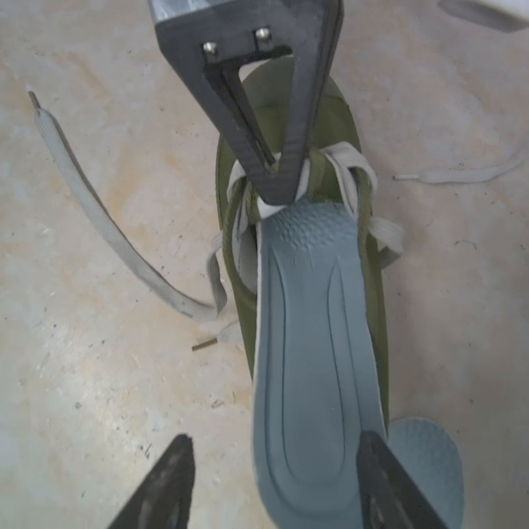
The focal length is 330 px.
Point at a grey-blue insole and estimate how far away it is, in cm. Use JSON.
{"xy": [315, 366], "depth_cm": 15.6}
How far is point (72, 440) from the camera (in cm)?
20.9
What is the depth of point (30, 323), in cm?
22.3
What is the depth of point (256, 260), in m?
0.173
